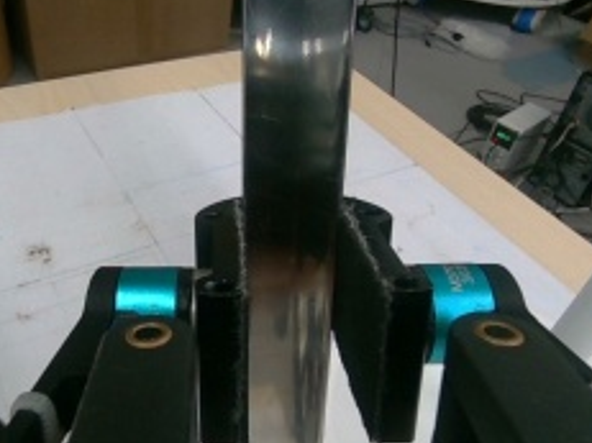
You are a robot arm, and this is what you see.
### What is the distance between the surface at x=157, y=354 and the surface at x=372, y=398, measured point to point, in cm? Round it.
About 3 centimetres, straight-line.

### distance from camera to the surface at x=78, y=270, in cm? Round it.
36 centimetres or so.

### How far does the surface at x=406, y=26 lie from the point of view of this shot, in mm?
Around 2770 millimetres.

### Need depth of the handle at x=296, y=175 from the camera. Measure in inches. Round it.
I'd say 3 inches.

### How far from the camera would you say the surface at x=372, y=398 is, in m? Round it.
Somewhere near 0.08 metres.

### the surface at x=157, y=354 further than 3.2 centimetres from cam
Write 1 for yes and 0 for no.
1

